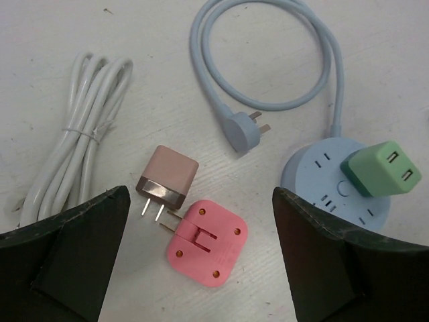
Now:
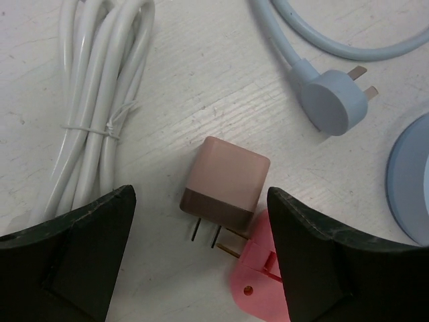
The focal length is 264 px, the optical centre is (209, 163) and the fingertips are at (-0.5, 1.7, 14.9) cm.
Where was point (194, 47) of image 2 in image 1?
[156, 92]
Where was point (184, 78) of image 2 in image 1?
[148, 110]
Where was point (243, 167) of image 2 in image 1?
[180, 165]
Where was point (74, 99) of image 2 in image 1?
[75, 113]
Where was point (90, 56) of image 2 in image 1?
[88, 89]
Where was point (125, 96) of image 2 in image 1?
[108, 116]
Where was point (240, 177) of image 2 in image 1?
[178, 171]
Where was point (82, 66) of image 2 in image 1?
[83, 93]
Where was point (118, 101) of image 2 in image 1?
[102, 118]
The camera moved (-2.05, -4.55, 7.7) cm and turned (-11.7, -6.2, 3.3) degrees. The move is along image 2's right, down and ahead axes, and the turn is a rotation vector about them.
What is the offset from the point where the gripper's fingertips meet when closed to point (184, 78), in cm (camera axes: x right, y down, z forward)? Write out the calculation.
Match in image 1: (148, 110)
Lens distortion: small
Without the rotation = (148, 110) rotated by (11.7, 6.2, -3.3) degrees = (170, 55)
Parallax in y = 55 − 78 = -23 px
Pixels from centre = 55 − 163 = -108 px
Depth = (focal length × move down − pixels from centre × move ahead) ÷ parallax = (264 × (-4.55) − (-108) × 7.7) ÷ (-23) = (-1201.2 − (-831.6)) ÷ (-23) = -369.6 ÷ (-23) = 16.1 cm
Right of the camera = (x − centre x) × depth ÷ focal length = (184 − 209) × 16.1 ÷ 264 = -1.5 cm
Down from the camera = (y − centre y) × depth ÷ focal length = (78 − 163) × 16.1 ÷ 264 = -5.2 cm
From the fingertips = (right, down, depth) − fingertips = (-1.5, -5.2, 16.1) − (-0.5, 1.7, 14.9) = (-1.0, -6.9, 1.2) cm
Is that point where the fingertips would close? no
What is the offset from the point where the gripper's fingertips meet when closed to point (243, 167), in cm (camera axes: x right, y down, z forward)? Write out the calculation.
Match in image 1: (180, 165)
Lens distortion: small
Without the rotation = (180, 165) rotated by (11.7, 6.2, -3.3) degrees = (207, 111)
Parallax in y = 111 − 167 = -56 px
Pixels from centre = 111 − 163 = -52 px
Depth = (focal length × move down − pixels from centre × move ahead) ÷ parallax = (264 × (-4.55) − (-52) × 7.7) ÷ (-56) = (-1201.2 − (-400.4)) ÷ (-56) = -800.8 ÷ (-56) = 14.3 cm
Right of the camera = (x − centre x) × depth ÷ focal length = (243 − 209) × 14.3 ÷ 264 = 1.8 cm
Down from the camera = (y − centre y) × depth ÷ focal length = (167 − 163) × 14.3 ÷ 264 = 0.2 cm
From the fingertips = (right, down, depth) − fingertips = (1.8, 0.2, 14.3) − (-0.5, 1.7, 14.9) = (2.3, -1.5, -0.6) cm
Is that point where the fingertips would close? maybe
